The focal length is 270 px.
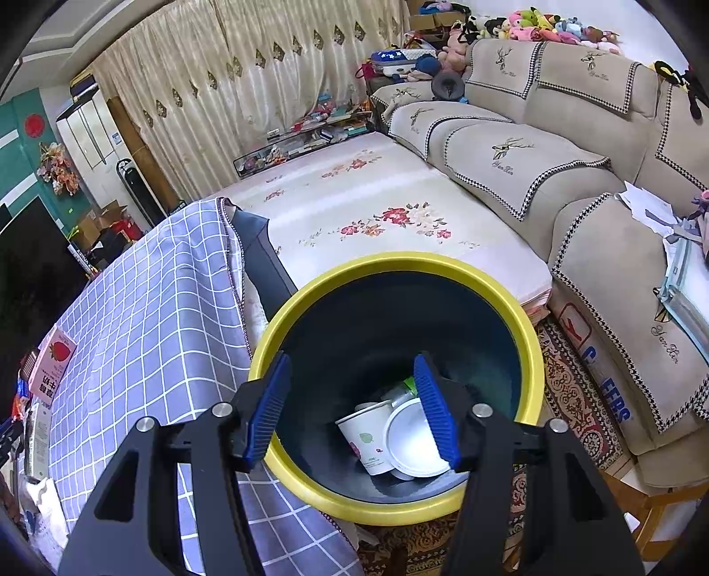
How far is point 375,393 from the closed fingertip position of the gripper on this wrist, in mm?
267

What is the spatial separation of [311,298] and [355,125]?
2.26 metres

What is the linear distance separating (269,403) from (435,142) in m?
1.39

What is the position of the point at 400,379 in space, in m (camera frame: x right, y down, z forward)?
(0.070, 0.127, 0.372)

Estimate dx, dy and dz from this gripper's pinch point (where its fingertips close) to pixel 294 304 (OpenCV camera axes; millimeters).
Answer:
(-54, -24, 119)

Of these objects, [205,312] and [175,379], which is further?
[205,312]

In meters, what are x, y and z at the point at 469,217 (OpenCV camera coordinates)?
(0.465, -0.289, 0.989)

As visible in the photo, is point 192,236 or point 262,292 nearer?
point 192,236

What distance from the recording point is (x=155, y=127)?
5.654 ft

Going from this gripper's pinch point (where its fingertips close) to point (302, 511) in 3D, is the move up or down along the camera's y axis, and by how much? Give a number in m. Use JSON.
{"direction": "down", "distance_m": 0.113}

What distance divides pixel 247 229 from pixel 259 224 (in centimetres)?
2.6

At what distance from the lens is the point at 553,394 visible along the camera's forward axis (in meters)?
0.65

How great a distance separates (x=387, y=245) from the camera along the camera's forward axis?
100.2 cm

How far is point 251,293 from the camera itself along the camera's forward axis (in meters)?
0.32

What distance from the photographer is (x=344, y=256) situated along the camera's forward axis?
1020 millimetres

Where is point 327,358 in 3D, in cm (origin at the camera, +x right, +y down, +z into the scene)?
(-2.7, 7.5, 29.2)

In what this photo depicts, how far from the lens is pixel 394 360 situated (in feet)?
1.10

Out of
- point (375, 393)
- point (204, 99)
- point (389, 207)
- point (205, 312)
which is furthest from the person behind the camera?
point (204, 99)

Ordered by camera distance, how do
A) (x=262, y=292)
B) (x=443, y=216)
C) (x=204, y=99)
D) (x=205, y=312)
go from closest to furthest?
(x=205, y=312) → (x=262, y=292) → (x=443, y=216) → (x=204, y=99)

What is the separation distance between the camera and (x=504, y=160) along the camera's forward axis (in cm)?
76.7

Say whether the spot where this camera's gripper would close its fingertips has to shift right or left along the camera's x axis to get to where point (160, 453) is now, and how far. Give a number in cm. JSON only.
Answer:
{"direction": "left", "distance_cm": 5.6}

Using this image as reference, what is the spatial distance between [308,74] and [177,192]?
172.6 cm

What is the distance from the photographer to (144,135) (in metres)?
1.73

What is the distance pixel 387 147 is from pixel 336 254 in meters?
1.12

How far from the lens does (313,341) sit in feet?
0.89

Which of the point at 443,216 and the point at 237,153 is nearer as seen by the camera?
the point at 443,216

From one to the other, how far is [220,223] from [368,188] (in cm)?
113.6
